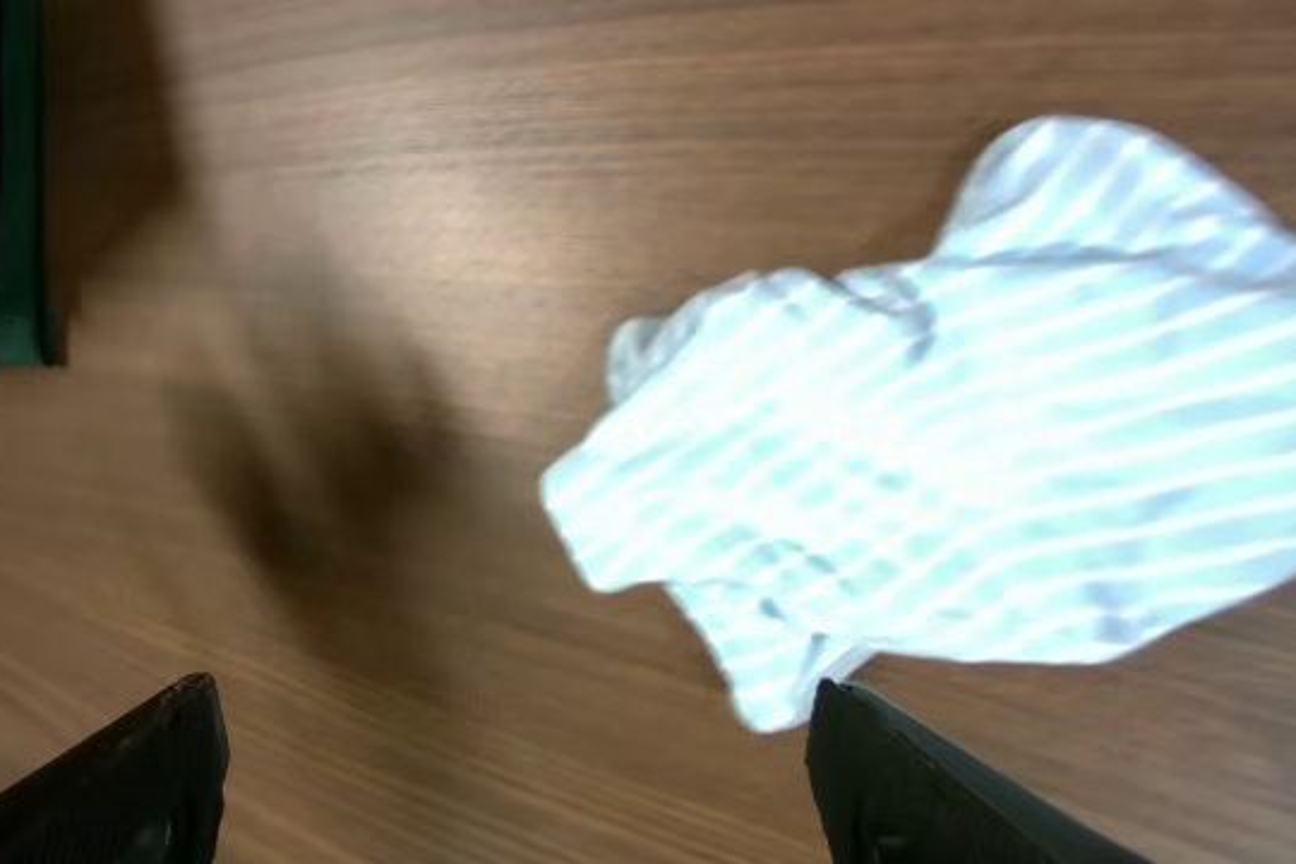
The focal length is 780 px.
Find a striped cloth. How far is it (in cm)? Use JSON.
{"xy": [951, 457], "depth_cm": 20.9}
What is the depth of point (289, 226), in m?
0.35
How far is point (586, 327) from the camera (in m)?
0.29
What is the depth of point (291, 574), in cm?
37.4
